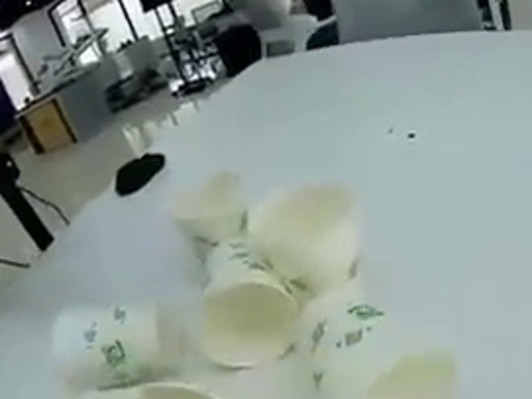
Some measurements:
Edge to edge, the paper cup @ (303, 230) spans 2.7 in.
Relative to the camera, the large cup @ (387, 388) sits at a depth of 7.5 in.
